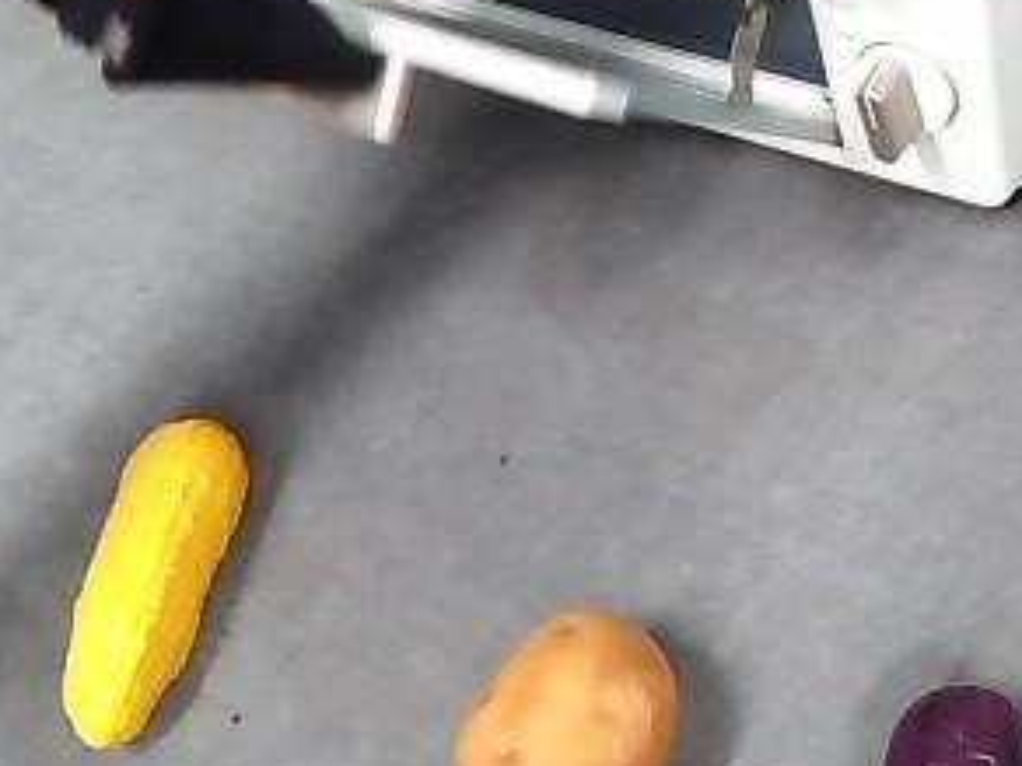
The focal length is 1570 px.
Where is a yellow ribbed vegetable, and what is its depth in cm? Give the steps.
Pixel: (180, 494)
Edges: (91, 742), (208, 420)
Size in the image = √((208 - 91)² + (742 - 420)²) = 343 px
Physical size ≈ 13.1 cm
Depth = focal length · physical size / size in the image = 1570 · 13.1 / 343 = 60.0 cm
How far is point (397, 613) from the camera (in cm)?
58.1
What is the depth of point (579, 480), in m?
0.58
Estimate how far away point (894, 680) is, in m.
0.51
